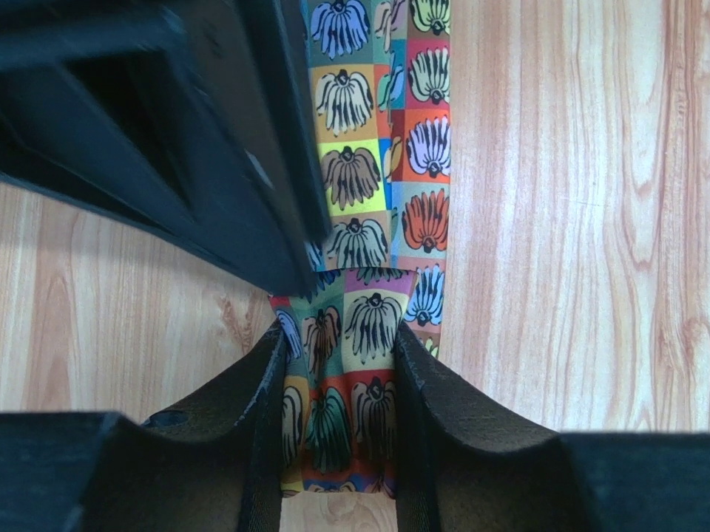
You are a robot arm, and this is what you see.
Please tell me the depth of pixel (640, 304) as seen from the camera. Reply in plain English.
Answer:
Approximately 15.5 centimetres.
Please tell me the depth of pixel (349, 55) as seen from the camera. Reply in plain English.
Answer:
Approximately 13.1 centimetres.
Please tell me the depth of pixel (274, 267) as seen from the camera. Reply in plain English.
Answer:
Approximately 12.4 centimetres.
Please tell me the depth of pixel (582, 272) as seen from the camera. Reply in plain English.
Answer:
Approximately 15.5 centimetres.
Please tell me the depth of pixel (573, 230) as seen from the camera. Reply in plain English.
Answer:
Approximately 15.6 centimetres.
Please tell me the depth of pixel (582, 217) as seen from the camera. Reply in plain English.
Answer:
Approximately 15.6 centimetres.
